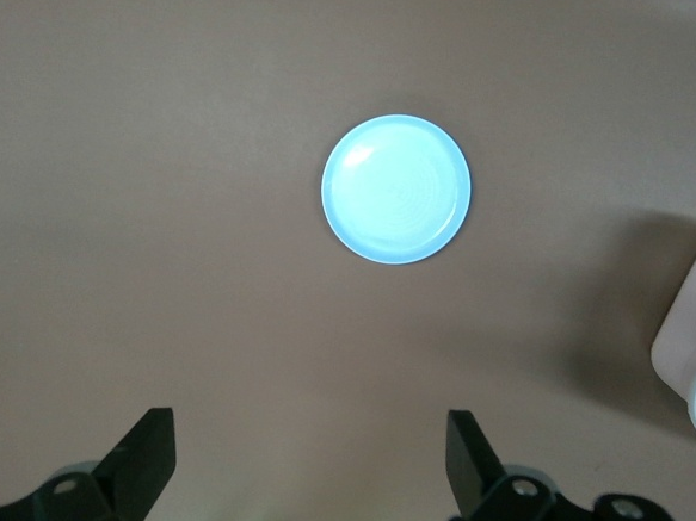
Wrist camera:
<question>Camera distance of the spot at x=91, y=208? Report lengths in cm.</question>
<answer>65 cm</answer>
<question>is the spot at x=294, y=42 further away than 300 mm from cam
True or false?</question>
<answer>true</answer>
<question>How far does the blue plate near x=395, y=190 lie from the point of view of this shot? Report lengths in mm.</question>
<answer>592 mm</answer>
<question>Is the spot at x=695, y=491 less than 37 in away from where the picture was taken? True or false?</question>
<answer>true</answer>
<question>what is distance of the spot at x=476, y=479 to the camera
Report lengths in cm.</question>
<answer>12 cm</answer>
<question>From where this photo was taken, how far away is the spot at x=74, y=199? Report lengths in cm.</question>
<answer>65 cm</answer>
